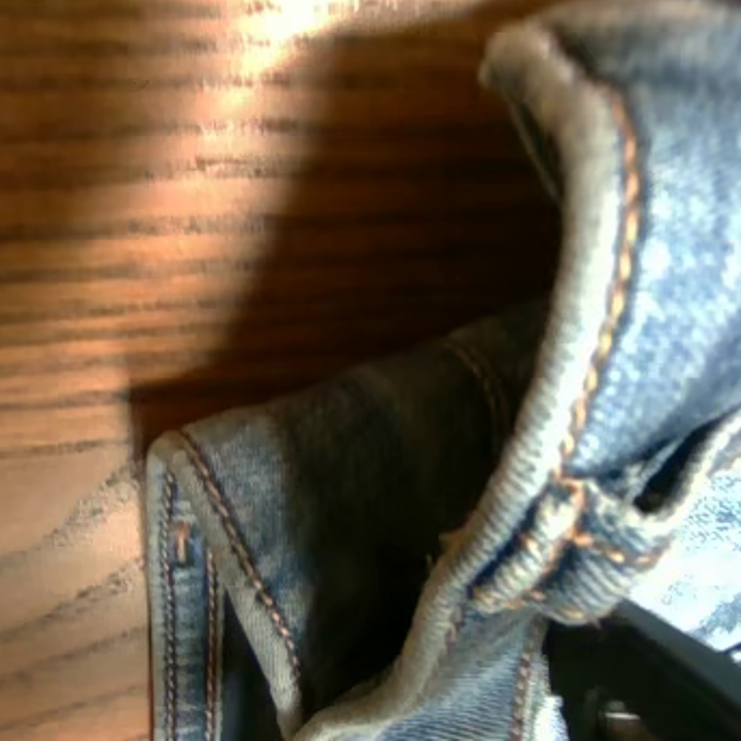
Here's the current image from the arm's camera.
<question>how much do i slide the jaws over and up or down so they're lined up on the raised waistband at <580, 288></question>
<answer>right: 3.0 cm, up: 4.9 cm</answer>
